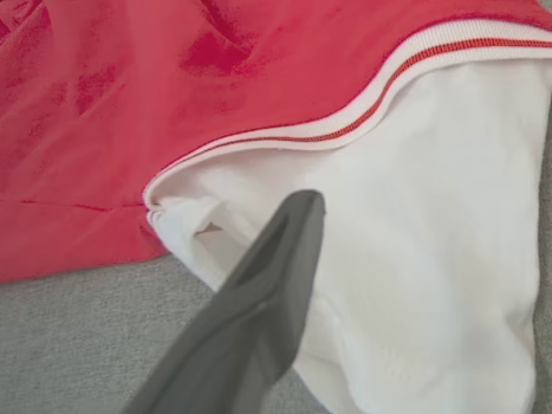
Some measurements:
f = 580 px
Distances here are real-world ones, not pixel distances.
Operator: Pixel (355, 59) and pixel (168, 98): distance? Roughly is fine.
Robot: 8 cm
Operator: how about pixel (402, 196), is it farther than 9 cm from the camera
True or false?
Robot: true
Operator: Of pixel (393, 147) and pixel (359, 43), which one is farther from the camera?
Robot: pixel (359, 43)
